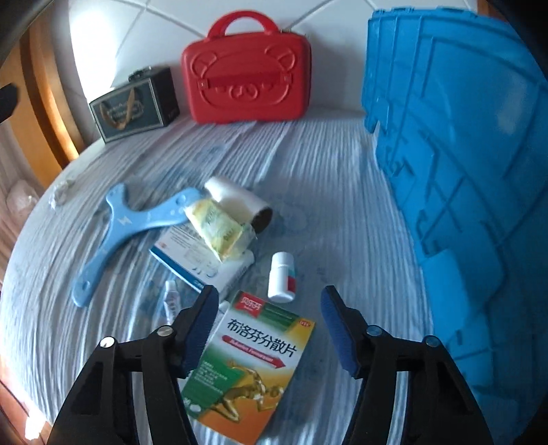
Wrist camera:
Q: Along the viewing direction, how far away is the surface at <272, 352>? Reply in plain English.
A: Its depth is about 6.8 inches.
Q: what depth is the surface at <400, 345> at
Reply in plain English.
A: I'd say 2.5 inches.
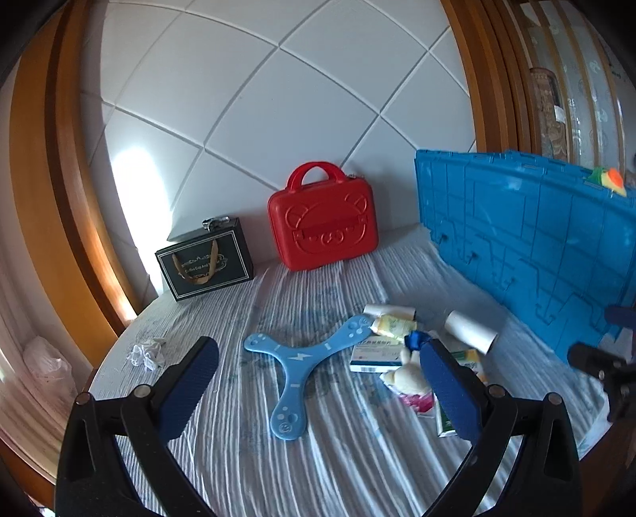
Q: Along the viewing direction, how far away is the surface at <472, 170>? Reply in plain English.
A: Its depth is about 14.2 inches.
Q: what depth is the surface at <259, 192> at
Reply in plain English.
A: I'd say 29.6 inches.
